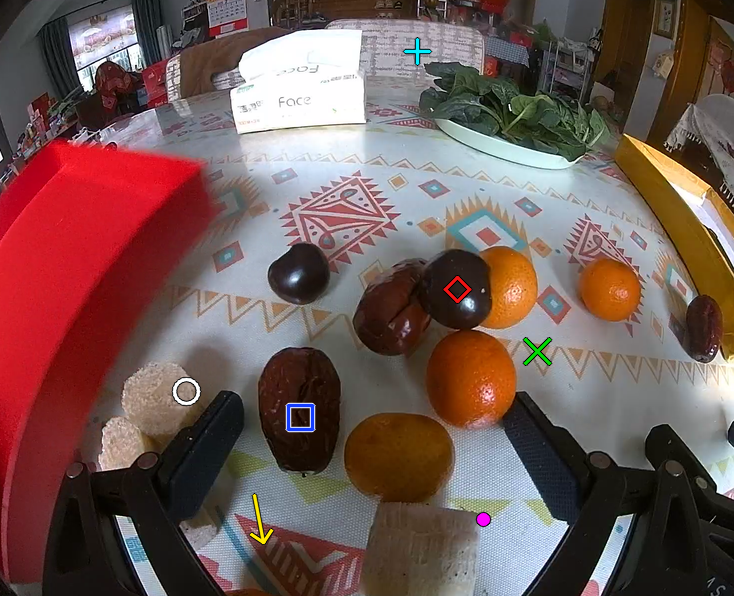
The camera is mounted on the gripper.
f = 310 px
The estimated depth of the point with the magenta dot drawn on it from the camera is 83 millimeters.
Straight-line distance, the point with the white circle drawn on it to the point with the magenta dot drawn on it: 117 millimeters.
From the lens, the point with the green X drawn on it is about 124 millimeters away.
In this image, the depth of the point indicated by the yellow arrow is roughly 79 millimeters.
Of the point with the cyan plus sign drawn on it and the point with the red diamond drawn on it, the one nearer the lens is the point with the red diamond drawn on it.
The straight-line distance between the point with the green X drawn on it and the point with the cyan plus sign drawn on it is 769 millimeters.
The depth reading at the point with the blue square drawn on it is 87 millimeters.
